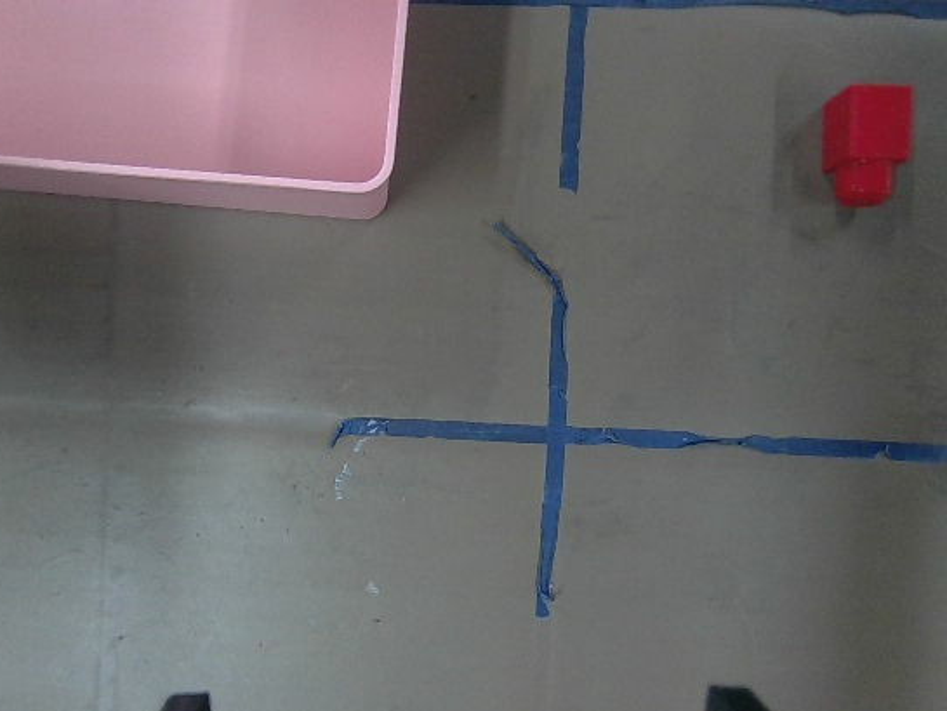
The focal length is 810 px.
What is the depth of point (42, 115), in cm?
45.1
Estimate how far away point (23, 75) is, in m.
0.451
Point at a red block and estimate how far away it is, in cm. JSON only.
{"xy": [867, 120], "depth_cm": 40.4}
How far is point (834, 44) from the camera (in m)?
0.433
